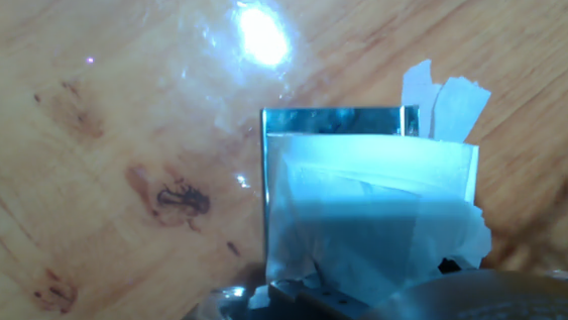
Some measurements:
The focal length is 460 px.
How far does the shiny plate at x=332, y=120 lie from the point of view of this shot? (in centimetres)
Approx. 29.7 cm

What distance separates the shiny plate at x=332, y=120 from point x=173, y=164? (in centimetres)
Approx. 10.8 cm

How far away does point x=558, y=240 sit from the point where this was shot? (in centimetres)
Approx. 31.4 cm

